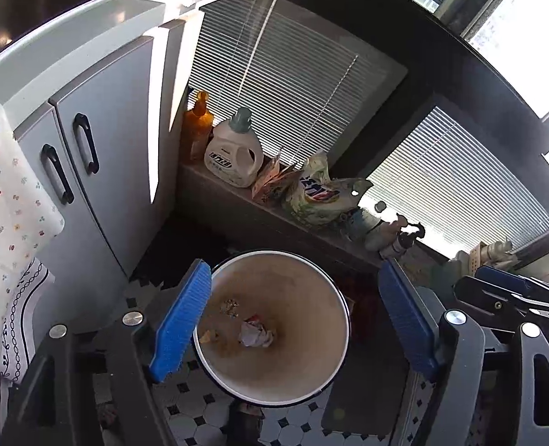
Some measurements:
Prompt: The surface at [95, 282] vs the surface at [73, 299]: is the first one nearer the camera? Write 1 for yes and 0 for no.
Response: 0

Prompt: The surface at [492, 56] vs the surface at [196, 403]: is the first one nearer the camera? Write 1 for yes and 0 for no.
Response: 1

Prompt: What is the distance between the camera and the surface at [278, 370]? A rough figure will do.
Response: approx. 515 mm

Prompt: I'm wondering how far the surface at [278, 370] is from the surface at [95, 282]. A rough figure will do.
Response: approx. 480 mm

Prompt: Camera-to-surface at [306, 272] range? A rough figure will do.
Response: approx. 466 mm

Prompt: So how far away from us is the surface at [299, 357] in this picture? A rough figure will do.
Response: approx. 503 mm

